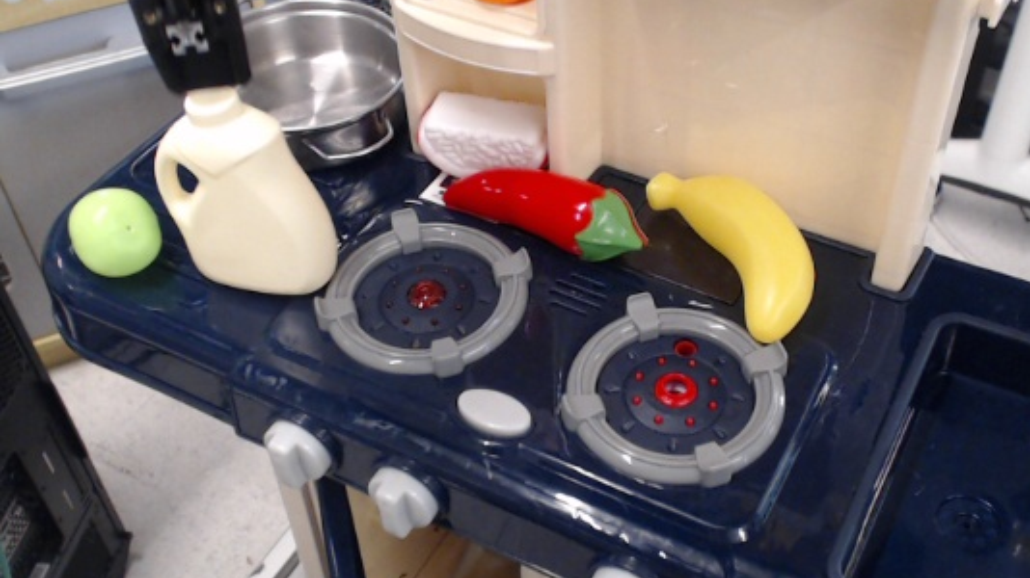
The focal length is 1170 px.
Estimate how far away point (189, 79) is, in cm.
38.3
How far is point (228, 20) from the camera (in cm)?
35.7
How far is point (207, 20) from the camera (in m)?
0.355
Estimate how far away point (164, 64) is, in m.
0.366
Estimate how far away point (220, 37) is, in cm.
36.1
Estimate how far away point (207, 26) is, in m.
0.356
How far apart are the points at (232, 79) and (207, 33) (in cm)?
3.0
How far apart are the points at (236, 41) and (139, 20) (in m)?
0.029
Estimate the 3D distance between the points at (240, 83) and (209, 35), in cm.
2.8
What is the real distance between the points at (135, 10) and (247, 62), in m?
0.041
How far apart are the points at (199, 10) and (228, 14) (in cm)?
1.0
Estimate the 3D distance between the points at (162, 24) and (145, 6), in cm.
0.8
